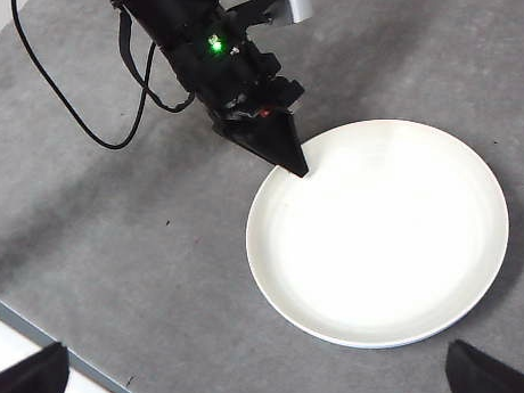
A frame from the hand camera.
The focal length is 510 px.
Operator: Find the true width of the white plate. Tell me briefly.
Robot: It measures about 0.210 m.
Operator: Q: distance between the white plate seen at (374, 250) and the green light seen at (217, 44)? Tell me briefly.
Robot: They're about 0.208 m apart.
